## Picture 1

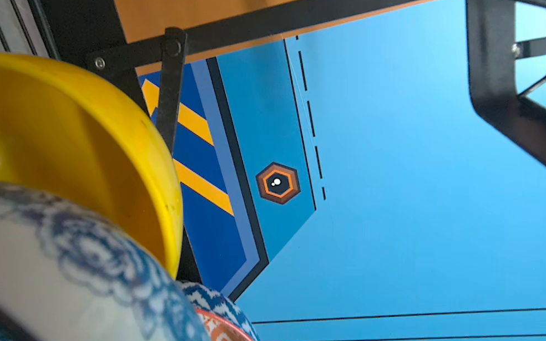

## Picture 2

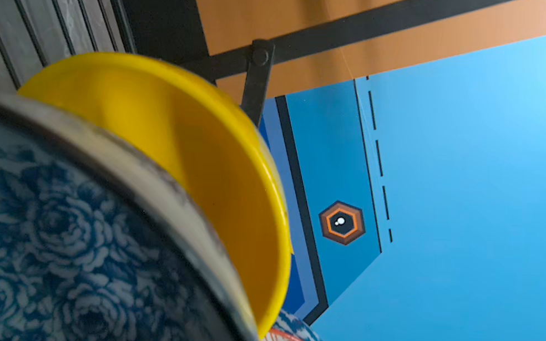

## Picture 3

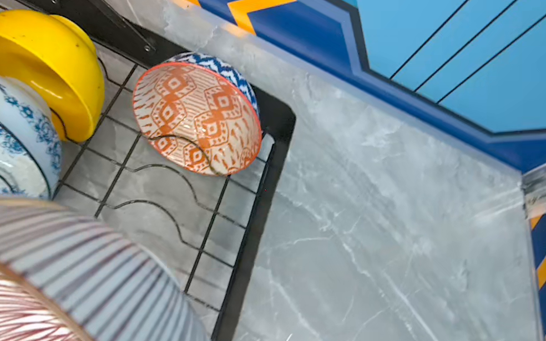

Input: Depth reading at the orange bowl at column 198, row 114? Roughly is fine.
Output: 36 centimeters
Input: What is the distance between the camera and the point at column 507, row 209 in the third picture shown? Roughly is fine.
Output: 52 centimeters
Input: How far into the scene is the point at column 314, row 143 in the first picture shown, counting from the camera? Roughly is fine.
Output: 38 centimeters
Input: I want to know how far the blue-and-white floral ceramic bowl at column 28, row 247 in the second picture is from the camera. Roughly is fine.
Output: 10 centimeters
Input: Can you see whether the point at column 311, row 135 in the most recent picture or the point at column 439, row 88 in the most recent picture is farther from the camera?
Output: The point at column 439, row 88 in the most recent picture
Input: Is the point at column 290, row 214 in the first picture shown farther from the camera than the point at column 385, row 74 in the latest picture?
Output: No
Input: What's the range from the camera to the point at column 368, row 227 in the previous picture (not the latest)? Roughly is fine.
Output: 40 centimeters
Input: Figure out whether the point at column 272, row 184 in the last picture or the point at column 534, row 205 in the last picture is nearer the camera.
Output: The point at column 272, row 184 in the last picture
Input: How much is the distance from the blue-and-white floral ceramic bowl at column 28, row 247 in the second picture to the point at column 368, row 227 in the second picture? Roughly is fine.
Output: 34 centimeters
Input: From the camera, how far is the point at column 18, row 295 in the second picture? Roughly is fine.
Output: 10 centimeters
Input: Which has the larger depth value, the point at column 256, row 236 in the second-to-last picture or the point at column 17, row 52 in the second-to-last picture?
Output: The point at column 17, row 52 in the second-to-last picture
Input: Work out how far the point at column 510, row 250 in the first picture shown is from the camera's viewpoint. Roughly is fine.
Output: 42 centimeters
